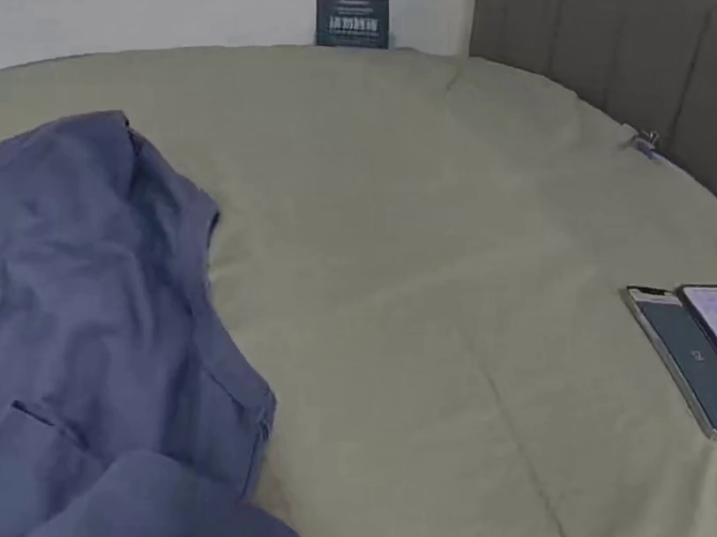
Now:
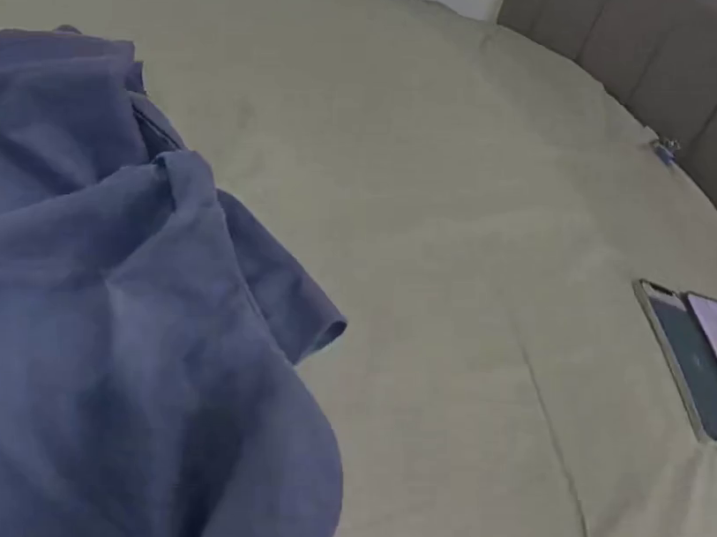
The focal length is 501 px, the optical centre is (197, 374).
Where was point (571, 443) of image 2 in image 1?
[553, 472]
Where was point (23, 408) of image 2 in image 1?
[28, 507]
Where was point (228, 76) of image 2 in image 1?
[199, 176]
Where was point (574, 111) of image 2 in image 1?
[548, 129]
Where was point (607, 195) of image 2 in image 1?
[586, 208]
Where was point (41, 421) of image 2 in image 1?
[43, 516]
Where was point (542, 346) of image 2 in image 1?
[517, 381]
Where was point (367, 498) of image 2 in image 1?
out of view
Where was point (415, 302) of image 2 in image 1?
[379, 366]
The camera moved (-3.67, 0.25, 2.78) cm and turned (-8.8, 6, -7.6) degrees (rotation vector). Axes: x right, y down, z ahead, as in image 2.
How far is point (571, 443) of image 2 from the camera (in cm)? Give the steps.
Same point in image 1: (553, 472)
Lens distortion: too large to triangulate
Estimated depth ≈ 20.0 cm
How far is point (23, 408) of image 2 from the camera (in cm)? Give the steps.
Same point in image 1: (28, 507)
Lens distortion: too large to triangulate
Estimated depth ≈ 17.0 cm
